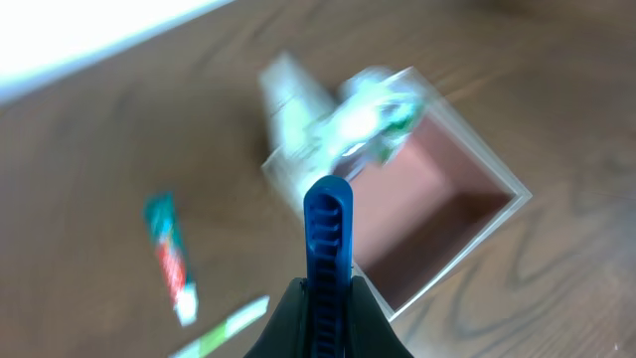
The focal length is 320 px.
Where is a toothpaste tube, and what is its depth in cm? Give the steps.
Pixel: (160, 207)
Edges: (156, 196), (188, 323)
Apparent size = sqrt((188 - 156)^2 + (323 - 196)^2) = 131 px
Physical size: about 15.5 cm
Depth = focal length * physical size / apparent size = 320 * 15.5 / 131 = 37.9 cm
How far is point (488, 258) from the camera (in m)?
0.396
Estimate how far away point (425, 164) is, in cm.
43.3
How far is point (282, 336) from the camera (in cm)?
6.1
